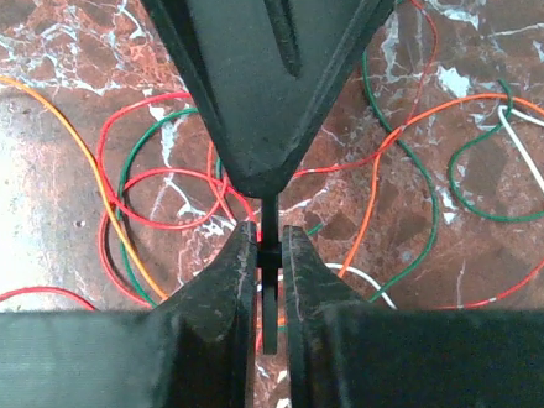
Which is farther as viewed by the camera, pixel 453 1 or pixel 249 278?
pixel 453 1

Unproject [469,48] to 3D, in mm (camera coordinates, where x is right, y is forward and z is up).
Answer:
(105, 251, 82)

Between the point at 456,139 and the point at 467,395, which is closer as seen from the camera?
the point at 467,395

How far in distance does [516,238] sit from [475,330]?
0.774ft

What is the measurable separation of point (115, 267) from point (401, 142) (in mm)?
148

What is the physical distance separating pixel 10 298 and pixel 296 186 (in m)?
0.135

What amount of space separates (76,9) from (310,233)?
156mm

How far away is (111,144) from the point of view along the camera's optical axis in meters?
0.223

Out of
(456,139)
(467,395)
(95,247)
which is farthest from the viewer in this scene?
(456,139)

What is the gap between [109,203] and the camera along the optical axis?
22.0 cm

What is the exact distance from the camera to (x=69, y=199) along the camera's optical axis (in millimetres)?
219

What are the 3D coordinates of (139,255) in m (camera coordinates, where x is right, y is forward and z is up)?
(-0.060, 0.220, -0.023)

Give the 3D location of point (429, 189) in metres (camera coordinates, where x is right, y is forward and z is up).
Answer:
(0.078, 0.240, 0.007)

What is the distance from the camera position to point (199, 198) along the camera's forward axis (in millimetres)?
225

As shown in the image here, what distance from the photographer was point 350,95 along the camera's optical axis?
0.787ft

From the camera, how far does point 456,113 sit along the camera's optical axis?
0.807 feet

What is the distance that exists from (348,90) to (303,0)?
0.152 metres

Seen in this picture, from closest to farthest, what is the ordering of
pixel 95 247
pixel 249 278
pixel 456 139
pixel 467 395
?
1. pixel 467 395
2. pixel 249 278
3. pixel 95 247
4. pixel 456 139

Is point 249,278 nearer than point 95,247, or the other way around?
point 249,278

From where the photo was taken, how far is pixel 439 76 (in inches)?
9.73

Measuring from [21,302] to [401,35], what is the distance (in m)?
0.221

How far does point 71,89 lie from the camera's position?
0.224 m

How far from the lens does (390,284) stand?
0.760ft
